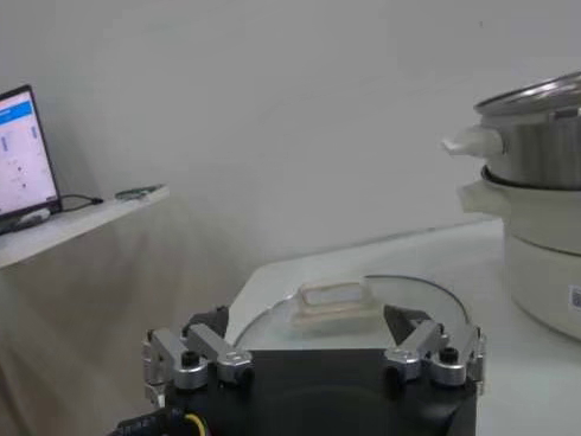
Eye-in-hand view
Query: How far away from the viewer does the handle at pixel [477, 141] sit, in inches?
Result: 14
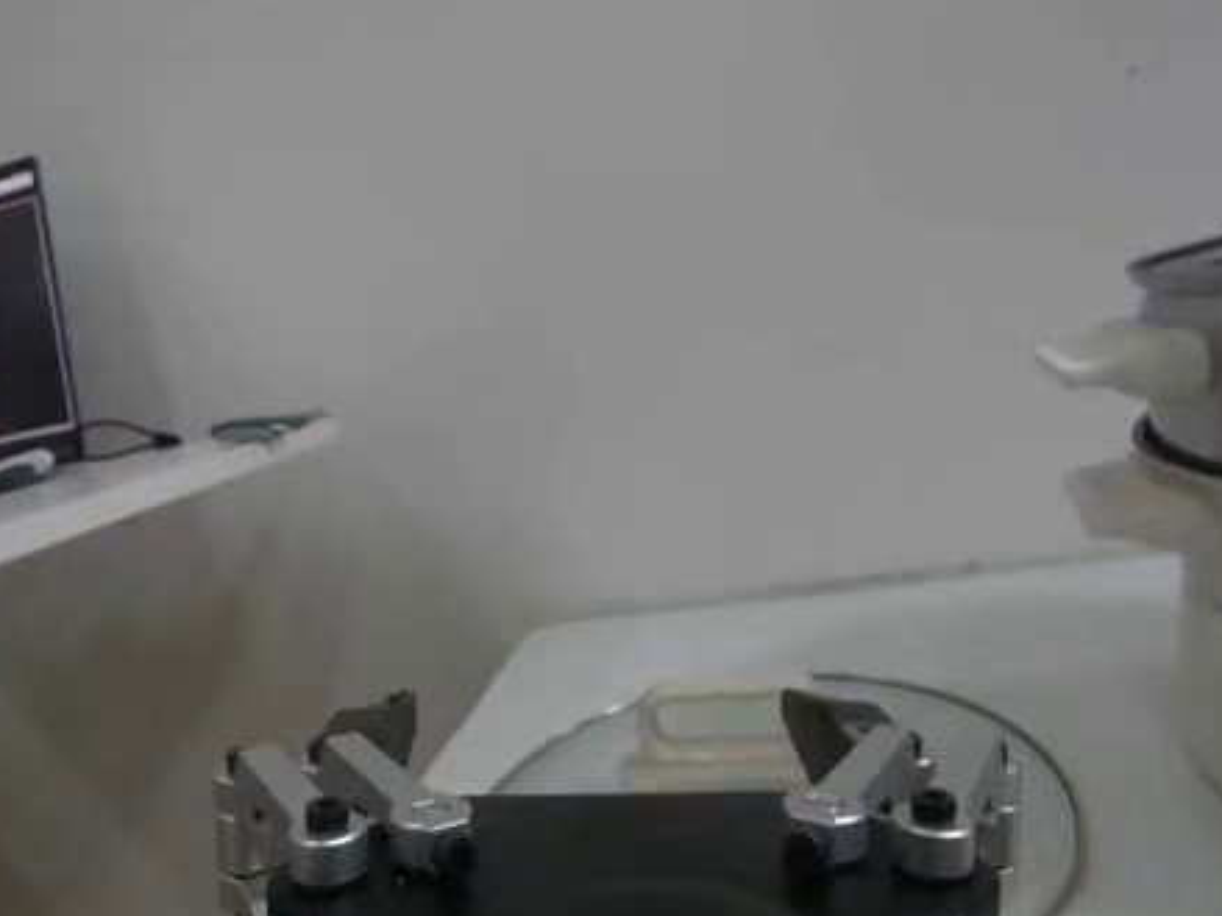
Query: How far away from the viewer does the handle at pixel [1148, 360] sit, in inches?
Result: 13
